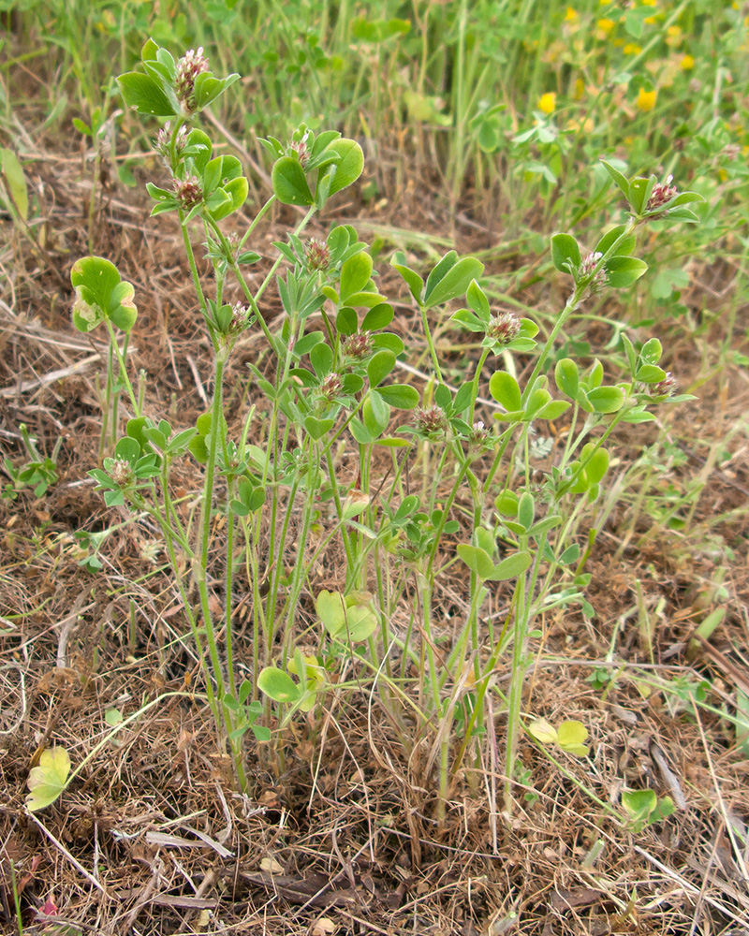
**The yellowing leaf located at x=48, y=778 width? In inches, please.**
It's about 0.5 inches across.

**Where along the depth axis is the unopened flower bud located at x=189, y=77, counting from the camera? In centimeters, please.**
The camera is 22.1 centimeters from the unopened flower bud located at x=189, y=77.

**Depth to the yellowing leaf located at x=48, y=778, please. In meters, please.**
About 0.286 meters from the camera.

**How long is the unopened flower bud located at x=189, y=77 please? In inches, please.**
I'd put the unopened flower bud located at x=189, y=77 at 0.6 inches.

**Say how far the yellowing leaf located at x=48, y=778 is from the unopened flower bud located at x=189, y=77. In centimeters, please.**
It comes to 20.7 centimeters.

